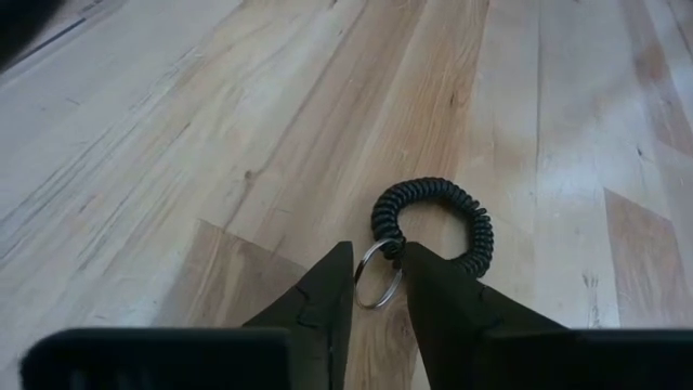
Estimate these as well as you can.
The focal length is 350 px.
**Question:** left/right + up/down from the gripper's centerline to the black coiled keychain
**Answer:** Right 2.3 centimeters, up 0.9 centimeters

